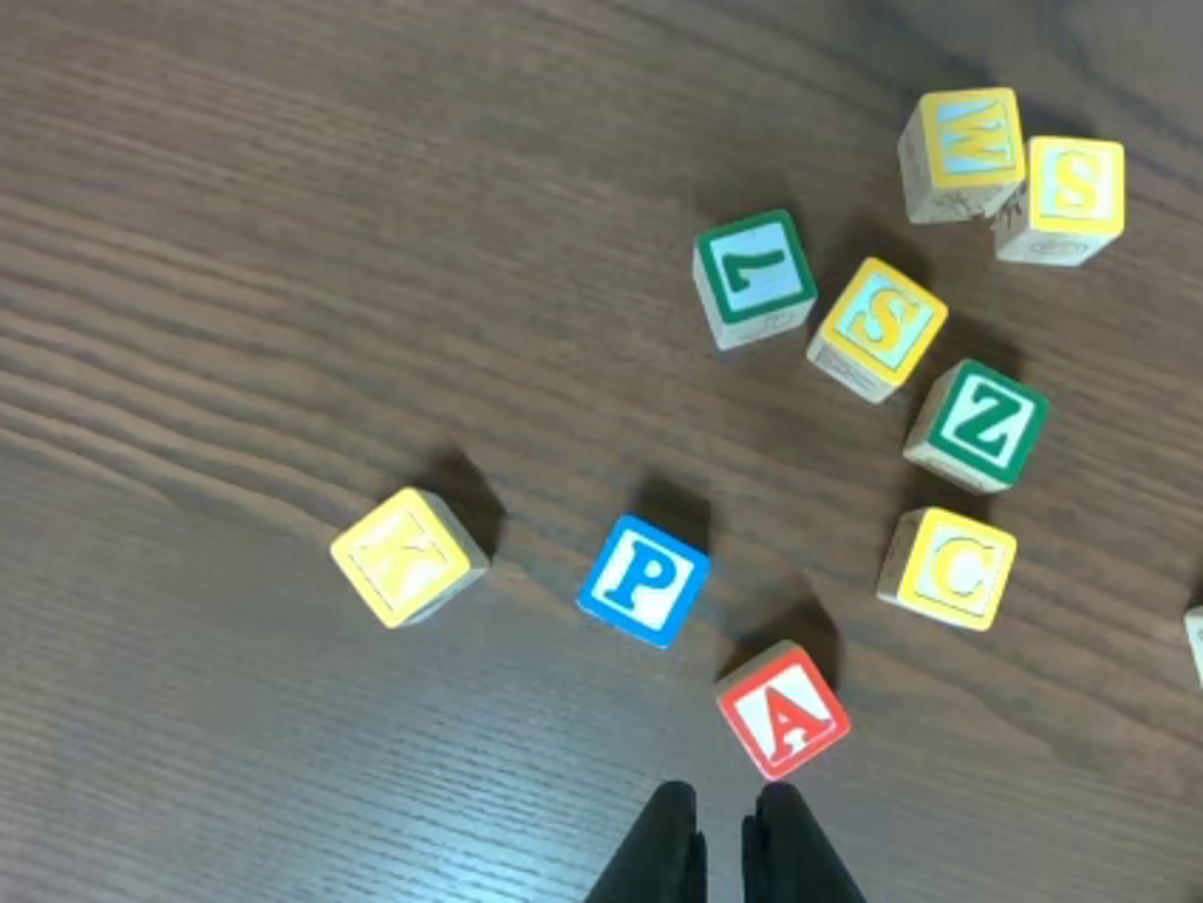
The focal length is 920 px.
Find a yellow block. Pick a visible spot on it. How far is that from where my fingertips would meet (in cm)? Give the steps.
Where the fingertips would meet: at (708, 836), depth: about 9.5 cm
Yellow block: at (958, 564), depth: about 27.3 cm
Ahead = object depth - fingertip depth = 27.3 - 9.5 = 17.8 cm
Right of the fingertips: about 7.2 cm
Down from the fingertips: about -1.8 cm
Straight-line distance = sqrt(ahead^2 + right^2 + down^2) = sqrt(17.8^2 + 7.2^2 + (-1.8)^2) = 19.3 cm
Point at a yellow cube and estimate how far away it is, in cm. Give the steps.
Location: (411, 561)
Edge pixels: (361, 592), (456, 521)
Apparent size = sqrt((456 - 361)^2 + (592 - 521)^2) = 119 px
Real size: about 3.4 cm
Depth = focal length * real size / apparent size = 920 * 3.4 / 119 = 26.3 cm
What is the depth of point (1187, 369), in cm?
31.3
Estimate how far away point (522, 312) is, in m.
0.302
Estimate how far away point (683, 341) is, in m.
0.304
